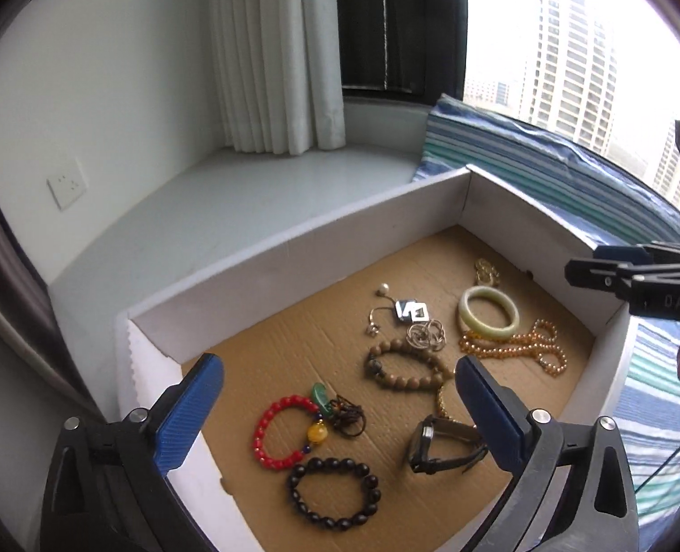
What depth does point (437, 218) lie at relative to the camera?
0.351 metres

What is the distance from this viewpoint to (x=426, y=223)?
345 millimetres

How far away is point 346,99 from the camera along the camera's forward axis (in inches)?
24.17

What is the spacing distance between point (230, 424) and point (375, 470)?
0.426ft

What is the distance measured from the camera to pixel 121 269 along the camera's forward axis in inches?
14.51

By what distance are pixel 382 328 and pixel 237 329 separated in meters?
0.149

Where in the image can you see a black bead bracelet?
(334, 492)

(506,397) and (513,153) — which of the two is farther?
(513,153)

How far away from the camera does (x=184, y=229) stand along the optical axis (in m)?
0.429

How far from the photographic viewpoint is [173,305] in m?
0.201

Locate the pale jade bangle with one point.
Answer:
[488, 312]

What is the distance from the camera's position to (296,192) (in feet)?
1.581

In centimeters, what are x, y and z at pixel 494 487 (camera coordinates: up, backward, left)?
(-17.6, -15.1, -12.9)

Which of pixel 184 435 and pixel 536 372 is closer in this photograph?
pixel 184 435

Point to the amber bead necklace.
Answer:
(517, 344)

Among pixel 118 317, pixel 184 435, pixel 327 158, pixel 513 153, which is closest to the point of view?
pixel 184 435

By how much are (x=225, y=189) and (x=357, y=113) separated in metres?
0.357

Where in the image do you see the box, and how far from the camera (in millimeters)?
(296, 250), 248 millimeters

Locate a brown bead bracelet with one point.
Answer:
[405, 368]

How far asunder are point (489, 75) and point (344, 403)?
75.8 centimetres

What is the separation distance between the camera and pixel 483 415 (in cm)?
7.8

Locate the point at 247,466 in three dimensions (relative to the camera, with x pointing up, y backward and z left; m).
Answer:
(-0.158, -0.179, 0.076)

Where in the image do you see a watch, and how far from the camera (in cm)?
(446, 438), 18.9 cm
